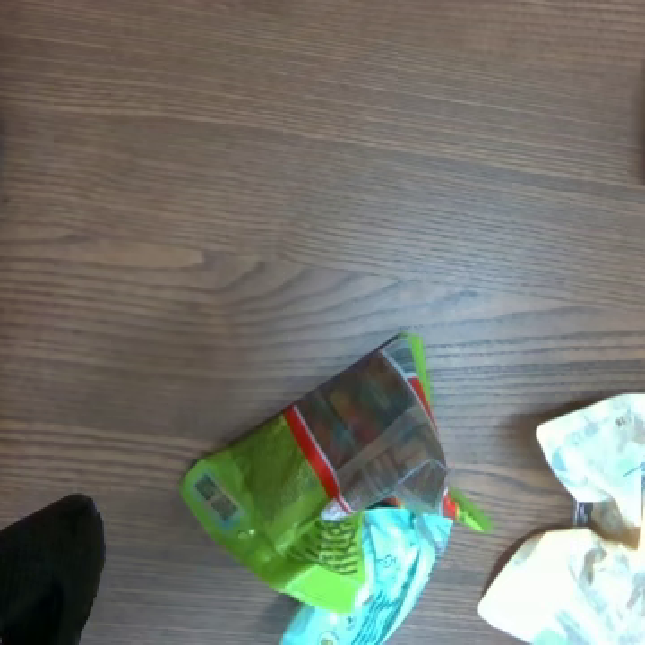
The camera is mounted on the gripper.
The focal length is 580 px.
- how should u move the fingers to reach the teal packet near (x=404, y=536) (side, height, depth)
- 0.002m to the right, 0.190m down, 0.181m forward
